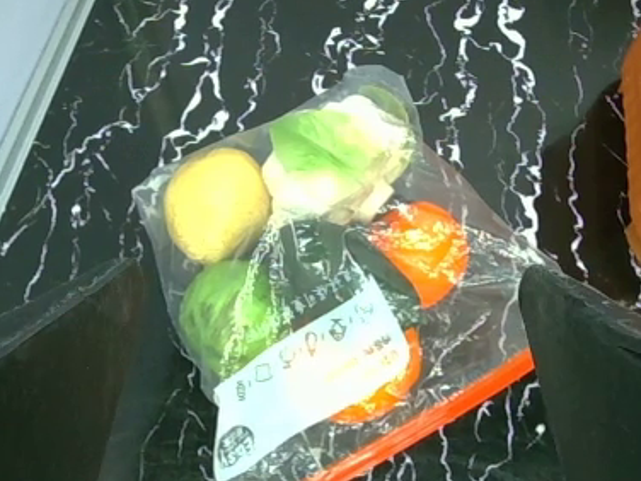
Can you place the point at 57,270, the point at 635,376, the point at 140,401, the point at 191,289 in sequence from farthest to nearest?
the point at 57,270 → the point at 140,401 → the point at 191,289 → the point at 635,376

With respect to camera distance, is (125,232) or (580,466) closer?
(580,466)

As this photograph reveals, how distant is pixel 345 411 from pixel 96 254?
22.5cm

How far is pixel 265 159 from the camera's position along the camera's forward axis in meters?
0.429

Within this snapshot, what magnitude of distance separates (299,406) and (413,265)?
0.345 feet

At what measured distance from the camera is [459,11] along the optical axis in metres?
0.594

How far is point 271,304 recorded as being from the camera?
0.388 metres

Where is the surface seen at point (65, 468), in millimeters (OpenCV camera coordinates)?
(-43, 38, 115)

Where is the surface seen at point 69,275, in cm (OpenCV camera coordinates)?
(-18.1, 2.5, 48.5)

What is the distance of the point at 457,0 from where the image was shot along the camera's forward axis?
1.963ft

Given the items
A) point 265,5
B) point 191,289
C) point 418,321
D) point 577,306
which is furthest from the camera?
point 265,5

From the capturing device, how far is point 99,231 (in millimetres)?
499

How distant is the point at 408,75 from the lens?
1.845ft

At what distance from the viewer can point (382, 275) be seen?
39.1 cm

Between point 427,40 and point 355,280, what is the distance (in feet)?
0.945

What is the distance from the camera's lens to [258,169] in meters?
0.429

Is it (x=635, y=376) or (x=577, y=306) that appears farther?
(x=577, y=306)

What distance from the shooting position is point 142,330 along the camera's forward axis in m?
0.469

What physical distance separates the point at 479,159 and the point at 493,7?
166 mm

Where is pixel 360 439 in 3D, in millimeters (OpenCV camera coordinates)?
(23, 113, 388)

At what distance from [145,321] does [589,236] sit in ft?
1.099

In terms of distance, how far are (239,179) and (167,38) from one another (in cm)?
21.7
